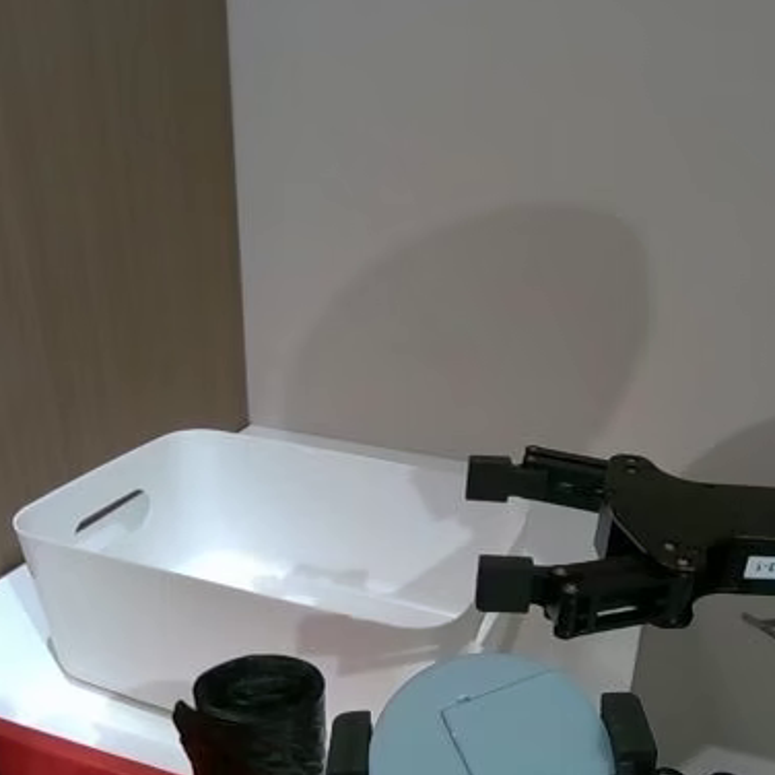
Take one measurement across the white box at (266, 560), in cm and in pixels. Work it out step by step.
Real size ≈ 32.2 cm
Opposite edges: (36, 580), (516, 540)
Size in pixels = √((516 − 36)² + (580 − 540)²) = 482 px
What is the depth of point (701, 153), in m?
0.705
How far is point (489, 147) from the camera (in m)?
0.759
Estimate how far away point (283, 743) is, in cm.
28.6
